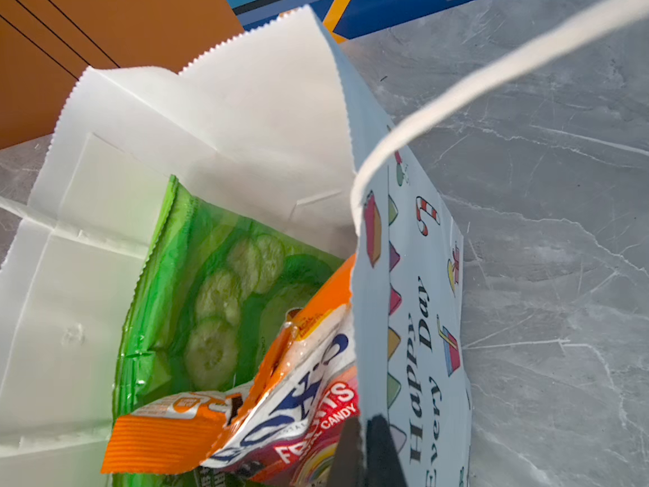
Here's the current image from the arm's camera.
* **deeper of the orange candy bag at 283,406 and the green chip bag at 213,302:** green chip bag
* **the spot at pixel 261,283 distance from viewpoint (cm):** 22.7
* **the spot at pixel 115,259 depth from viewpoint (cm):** 20.0
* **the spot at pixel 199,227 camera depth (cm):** 19.9
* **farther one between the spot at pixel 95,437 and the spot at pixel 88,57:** spot at pixel 88,57
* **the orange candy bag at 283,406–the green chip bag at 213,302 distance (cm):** 7.5
